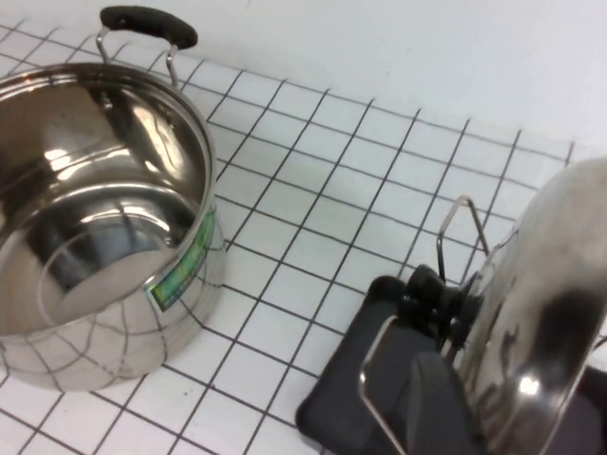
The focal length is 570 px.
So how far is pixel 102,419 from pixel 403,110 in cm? About 38.4 cm.
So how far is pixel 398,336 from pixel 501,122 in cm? About 23.2 cm.
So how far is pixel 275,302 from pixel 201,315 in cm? About 6.4 cm.
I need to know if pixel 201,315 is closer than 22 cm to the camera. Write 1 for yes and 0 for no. 0
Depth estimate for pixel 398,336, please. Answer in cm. Roughly 44.3 cm.
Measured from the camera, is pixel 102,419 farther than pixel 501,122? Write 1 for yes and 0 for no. 0
